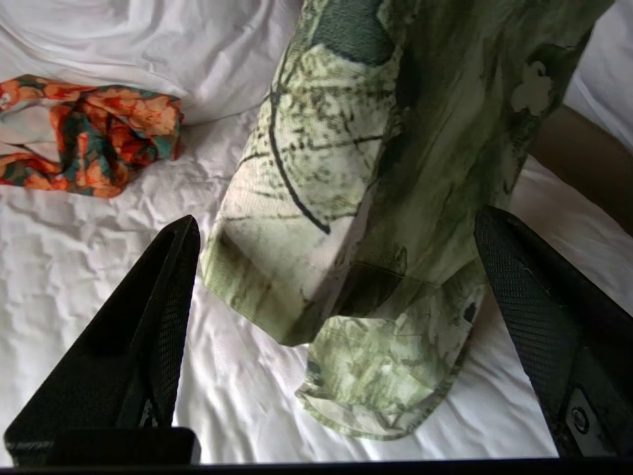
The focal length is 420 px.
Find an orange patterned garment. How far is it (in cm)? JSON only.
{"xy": [59, 136], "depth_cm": 75.4}
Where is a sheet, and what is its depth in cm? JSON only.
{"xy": [6, 258], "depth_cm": 71.1}
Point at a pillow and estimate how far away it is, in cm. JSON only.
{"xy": [194, 50], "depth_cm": 82.7}
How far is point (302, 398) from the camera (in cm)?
54.1
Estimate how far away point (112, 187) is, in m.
0.780
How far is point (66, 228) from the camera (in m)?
0.749
